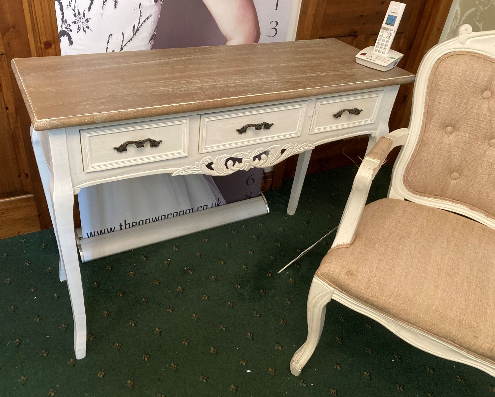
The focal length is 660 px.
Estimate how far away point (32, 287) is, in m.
2.041
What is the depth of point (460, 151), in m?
1.814
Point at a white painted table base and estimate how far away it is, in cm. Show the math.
Pixel: (190, 160)
Edge pixels: (51, 214), (398, 88)
Size in pixels = sqrt((398 - 51)**2 + (214 - 88)**2) = 369 px
Real size ~ 99.7 cm
Distance = focal length * real size / size in pixels = 660 * 99.7 / 369 = 178.3 cm
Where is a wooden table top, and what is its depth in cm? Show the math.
Pixel: (187, 80)
Edge pixels: (24, 92), (413, 74)
Size in pixels = sqrt((413 - 24)**2 + (92 - 74)**2) = 389 px
Real size ~ 102.3 cm
Distance = focal length * real size / size in pixels = 660 * 102.3 / 389 = 173.6 cm
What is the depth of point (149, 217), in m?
2.304
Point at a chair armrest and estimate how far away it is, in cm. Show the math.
Pixel: (365, 184)
Edge pixels: (332, 247), (400, 128)
Size in pixels = sqrt((400 - 332)**2 + (247 - 128)**2) = 137 px
Real size ~ 35.8 cm
Distance = focal length * real size / size in pixels = 660 * 35.8 / 137 = 172.5 cm
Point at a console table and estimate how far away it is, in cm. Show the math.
Pixel: (187, 125)
Edge pixels: (38, 163), (410, 74)
Size in pixels = sqrt((410 - 38)**2 + (163 - 74)**2) = 382 px
Real size ~ 100.4 cm
Distance = focal length * real size / size in pixels = 660 * 100.4 / 382 = 173.5 cm
